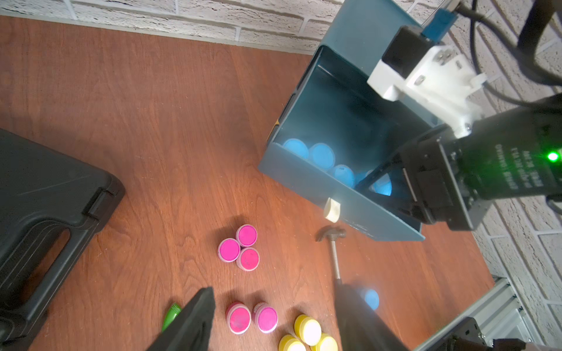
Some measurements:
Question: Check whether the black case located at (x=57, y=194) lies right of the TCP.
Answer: No

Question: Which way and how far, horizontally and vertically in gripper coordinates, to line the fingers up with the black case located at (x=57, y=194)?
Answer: 25.4 centimetres left; 2.8 centimetres down

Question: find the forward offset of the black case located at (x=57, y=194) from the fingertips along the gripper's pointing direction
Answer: 13.5 centimetres

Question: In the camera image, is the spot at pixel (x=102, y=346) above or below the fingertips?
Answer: Below

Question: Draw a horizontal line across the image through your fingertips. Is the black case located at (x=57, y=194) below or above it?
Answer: Above

